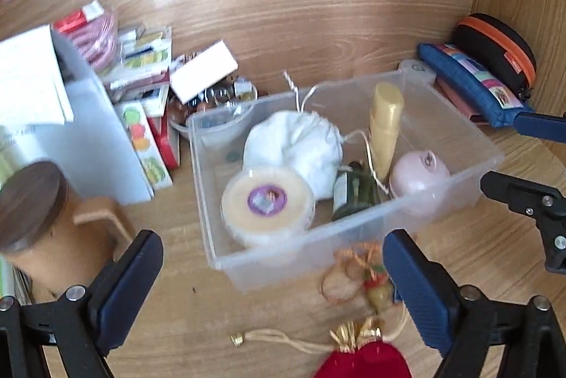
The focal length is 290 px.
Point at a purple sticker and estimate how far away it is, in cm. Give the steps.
Position in the image: (267, 200)
Edge pixels: (247, 200), (286, 200)
Span in pixels = 286 - 247 = 39 px
Physical span: about 2.8 cm
Distance from the camera = focal length * physical span / span in pixels = 290 * 2.8 / 39 = 20.8 cm
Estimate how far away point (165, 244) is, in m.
0.252
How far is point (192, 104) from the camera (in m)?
0.303
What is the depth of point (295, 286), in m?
0.217
